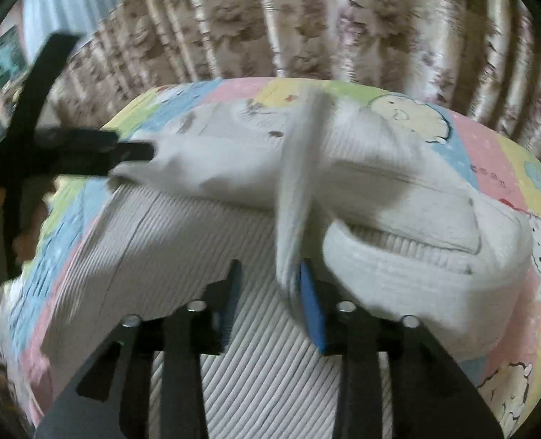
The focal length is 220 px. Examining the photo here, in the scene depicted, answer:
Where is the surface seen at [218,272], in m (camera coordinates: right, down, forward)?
(-0.039, 0.041, 0.162)

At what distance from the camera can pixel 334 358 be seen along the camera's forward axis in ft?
0.373

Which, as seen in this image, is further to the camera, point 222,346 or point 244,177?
point 244,177

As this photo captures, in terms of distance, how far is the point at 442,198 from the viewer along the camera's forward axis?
0.530ft

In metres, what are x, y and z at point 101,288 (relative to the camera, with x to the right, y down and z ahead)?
(-0.163, 0.069, 0.158)

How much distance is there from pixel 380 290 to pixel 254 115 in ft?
0.900

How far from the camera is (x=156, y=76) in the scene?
645mm

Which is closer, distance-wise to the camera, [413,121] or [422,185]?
[422,185]

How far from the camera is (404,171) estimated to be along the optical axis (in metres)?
0.188

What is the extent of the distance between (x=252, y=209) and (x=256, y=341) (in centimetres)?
11.0

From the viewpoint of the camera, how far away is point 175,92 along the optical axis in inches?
17.47

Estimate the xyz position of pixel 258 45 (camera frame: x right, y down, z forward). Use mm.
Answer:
(-36, -565, 546)

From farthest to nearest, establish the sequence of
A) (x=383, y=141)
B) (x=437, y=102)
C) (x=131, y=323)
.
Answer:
(x=437, y=102) → (x=383, y=141) → (x=131, y=323)

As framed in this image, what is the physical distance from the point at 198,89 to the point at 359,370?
1.782ft

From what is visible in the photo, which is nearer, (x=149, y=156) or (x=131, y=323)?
(x=131, y=323)

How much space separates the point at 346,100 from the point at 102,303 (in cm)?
36.9

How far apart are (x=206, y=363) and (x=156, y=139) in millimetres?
297

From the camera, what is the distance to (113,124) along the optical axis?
420mm

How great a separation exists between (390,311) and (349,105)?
246mm

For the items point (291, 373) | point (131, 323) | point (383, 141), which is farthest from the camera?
point (383, 141)

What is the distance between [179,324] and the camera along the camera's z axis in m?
0.065

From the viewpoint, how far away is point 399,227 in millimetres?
157

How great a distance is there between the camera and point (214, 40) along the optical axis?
1.555 ft
